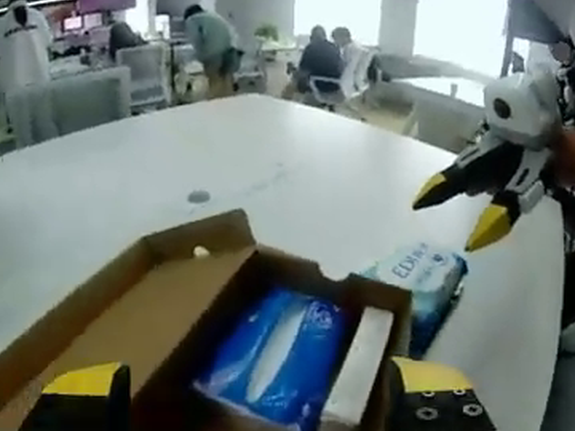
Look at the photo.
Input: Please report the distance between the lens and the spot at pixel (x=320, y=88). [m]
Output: Somewhere near 3.307 m.
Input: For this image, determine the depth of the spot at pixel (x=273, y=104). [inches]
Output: Somewhere near 46.9 in.
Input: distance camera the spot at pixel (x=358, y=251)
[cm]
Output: Approximately 47.5 cm.
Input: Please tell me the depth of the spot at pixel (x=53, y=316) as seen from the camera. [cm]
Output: Roughly 25.8 cm from the viewpoint.
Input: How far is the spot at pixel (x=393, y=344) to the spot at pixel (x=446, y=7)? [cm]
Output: Around 513.1 cm, point to point.
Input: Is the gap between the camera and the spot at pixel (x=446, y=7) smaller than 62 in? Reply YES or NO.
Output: NO
